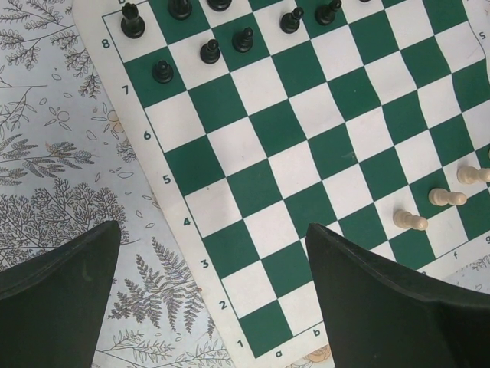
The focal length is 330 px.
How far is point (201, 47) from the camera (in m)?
0.26
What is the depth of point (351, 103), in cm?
27.7
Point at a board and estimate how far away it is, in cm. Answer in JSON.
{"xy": [313, 130], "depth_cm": 27.3}
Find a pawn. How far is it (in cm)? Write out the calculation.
Location: (407, 221)
Opposite edges: (394, 216), (426, 227)
Span in the image = √((426 − 394)² + (227 − 216)²) = 34 px
Physical span ≈ 2.8 cm
Depth = focal length × physical span ÷ span in the image = 330 × 2.8 ÷ 34 = 27.2 cm
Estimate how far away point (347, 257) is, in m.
0.10
